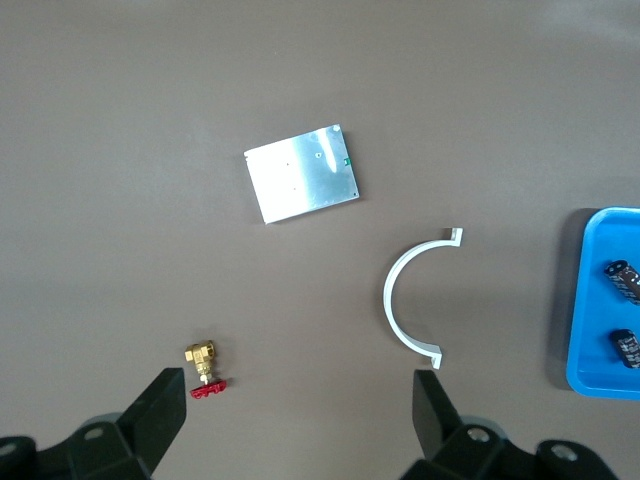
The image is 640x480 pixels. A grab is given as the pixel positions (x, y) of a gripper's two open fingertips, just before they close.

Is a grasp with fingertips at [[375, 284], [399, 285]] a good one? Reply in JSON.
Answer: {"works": true}

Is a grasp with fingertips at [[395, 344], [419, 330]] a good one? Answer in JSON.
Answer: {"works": false, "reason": "off_balance"}

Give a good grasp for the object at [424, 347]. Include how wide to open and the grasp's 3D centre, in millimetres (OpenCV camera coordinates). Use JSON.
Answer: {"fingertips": [[376, 287], [397, 289]], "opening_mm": 31, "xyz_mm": [91, 63, 552]}

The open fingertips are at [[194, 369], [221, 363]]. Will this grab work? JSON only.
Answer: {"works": true}

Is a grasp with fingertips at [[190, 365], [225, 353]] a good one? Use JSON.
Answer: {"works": true}

